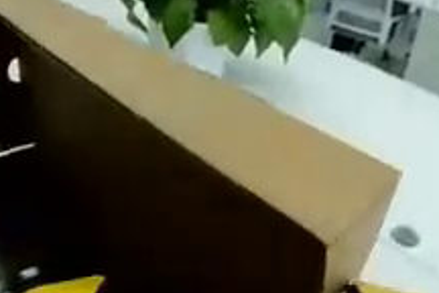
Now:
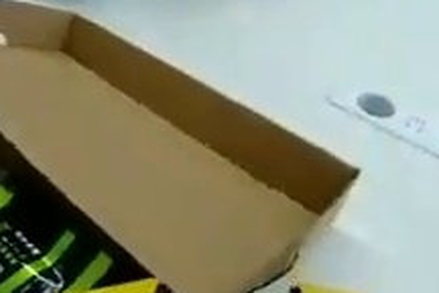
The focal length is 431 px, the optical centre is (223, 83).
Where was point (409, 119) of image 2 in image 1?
[431, 248]
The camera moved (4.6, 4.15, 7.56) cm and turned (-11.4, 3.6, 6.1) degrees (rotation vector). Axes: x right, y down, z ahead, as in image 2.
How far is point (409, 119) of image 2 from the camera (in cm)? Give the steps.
Same point in image 1: (431, 248)
Lens distortion: too large to triangulate
Depth by eye ≈ 40.0 cm
